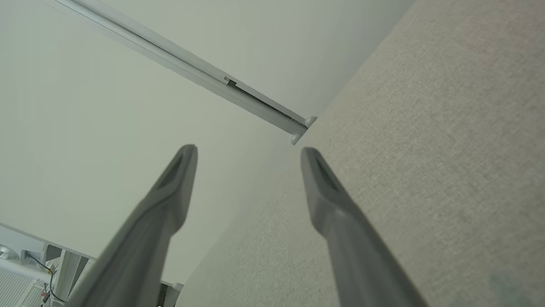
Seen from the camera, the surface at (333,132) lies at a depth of 35.5 centimeters.
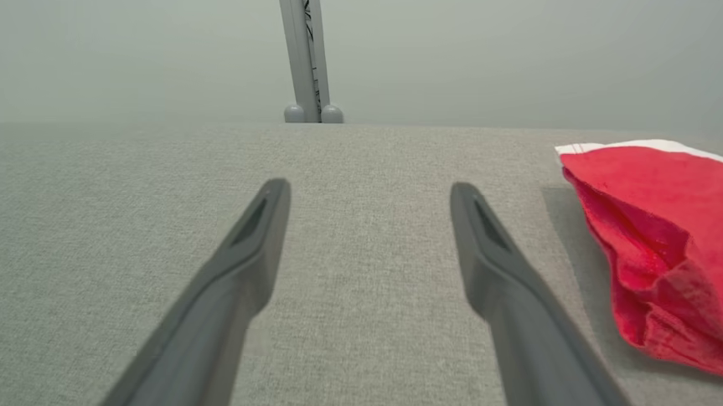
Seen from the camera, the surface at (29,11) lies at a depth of 69.1 centimeters.
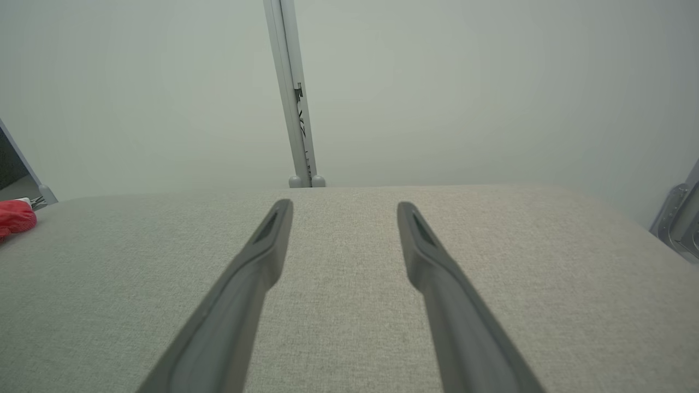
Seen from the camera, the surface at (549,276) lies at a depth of 25.4 centimeters.
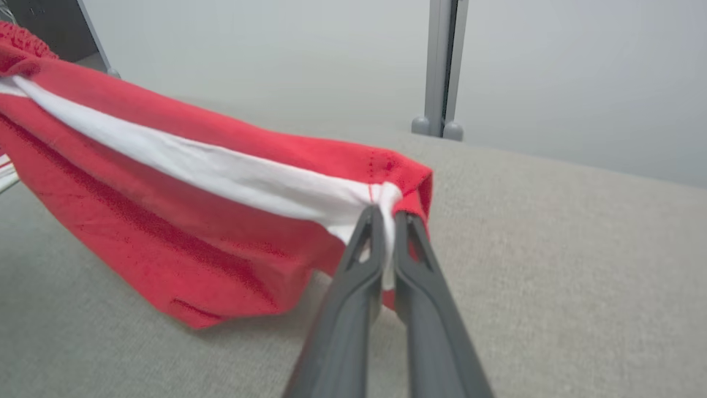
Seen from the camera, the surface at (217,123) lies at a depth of 15.8 centimeters.
